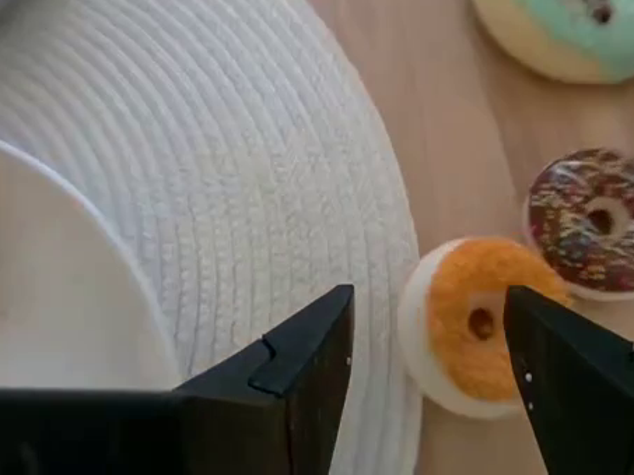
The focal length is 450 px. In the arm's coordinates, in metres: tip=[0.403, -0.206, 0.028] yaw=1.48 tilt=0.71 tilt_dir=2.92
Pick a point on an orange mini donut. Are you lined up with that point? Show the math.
Orange mini donut: pixel (476, 322)
Where the gripper would land if it went straight down: (415, 312)
Offset right in the image ~ 0.016 m
Offset up in the image ~ -0.002 m
Image right, in the arm's axes = (cos(yaw), sin(yaw)) = (cos(1.48), sin(1.48)) = (0.091, 0.996)
Image up, in the arm's axes = (-sin(yaw), cos(yaw)) = (-0.996, 0.091)
Move = offset right * image right + offset up * image up = 0.016 * (0.091, 0.996) + (-0.002) * (-0.996, 0.091) = (0.003, 0.016) m
Target = tip + move = (0.403, -0.206) + (0.003, 0.016) = (0.406, -0.190) m
Length of the move = sqrt(0.003**2 + 0.016**2) = 0.016 m
Lined up (within 0.02 m)? 0.016 < 0.02, so yes
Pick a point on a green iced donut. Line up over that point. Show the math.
Green iced donut: pixel (592, 18)
Where the gripper would land if it went straight down: (415, 312)
Offset right in the image ~ 0.056 m
Offset up in the image ~ 0.090 m
Image right, in the arm's axes = (cos(yaw), sin(yaw)) = (cos(1.48), sin(1.48)) = (0.091, 0.996)
Image up, in the arm's axes = (-sin(yaw), cos(yaw)) = (-0.996, 0.091)
Move = offset right * image right + offset up * image up = 0.056 * (0.091, 0.996) + 0.090 * (-0.996, 0.091) = (-0.085, 0.064) m
Target = tip + move = (0.403, -0.206) + (-0.085, 0.064) = (0.318, -0.142) m
Length of the move = sqrt((-0.085)**2 + 0.064**2) = 0.106 m
Lined up to begin with (within 0.02 m)? 0.106 >= 0.02, so no
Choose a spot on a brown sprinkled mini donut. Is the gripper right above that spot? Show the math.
Brown sprinkled mini donut: pixel (603, 221)
Where the gripper would land if it went straight down: (415, 312)
Offset right in the image ~ 0.059 m
Offset up in the image ~ 0.029 m
Image right, in the arm's axes = (cos(yaw), sin(yaw)) = (cos(1.48), sin(1.48)) = (0.091, 0.996)
Image up, in the arm's axes = (-sin(yaw), cos(yaw)) = (-0.996, 0.091)
Move = offset right * image right + offset up * image up = 0.059 * (0.091, 0.996) + 0.029 * (-0.996, 0.091) = (-0.024, 0.061) m
Target = tip + move = (0.403, -0.206) + (-0.024, 0.061) = (0.379, -0.145) m
Length of the move = sqrt((-0.024)**2 + 0.061**2) = 0.066 m
Lined up (within 0.02 m)? 0.066 >= 0.02, so no
